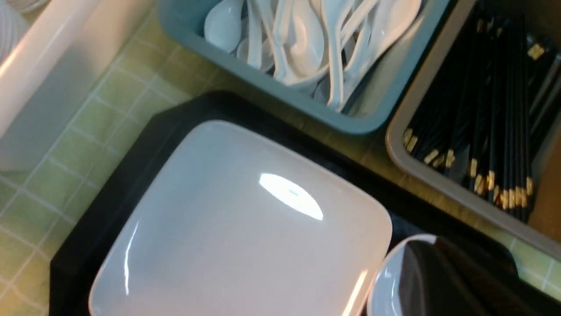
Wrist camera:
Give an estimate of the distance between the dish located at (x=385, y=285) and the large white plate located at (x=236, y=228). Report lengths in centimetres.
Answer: 15.1 centimetres.
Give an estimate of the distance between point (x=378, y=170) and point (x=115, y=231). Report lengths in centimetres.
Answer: 26.0 centimetres.
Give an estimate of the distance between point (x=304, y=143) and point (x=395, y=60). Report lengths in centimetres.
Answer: 11.5 centimetres.
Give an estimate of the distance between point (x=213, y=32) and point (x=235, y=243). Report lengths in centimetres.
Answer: 20.0 centimetres.
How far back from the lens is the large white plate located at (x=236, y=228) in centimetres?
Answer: 38.5 centimetres.
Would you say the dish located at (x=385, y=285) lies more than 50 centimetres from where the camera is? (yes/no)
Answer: No.
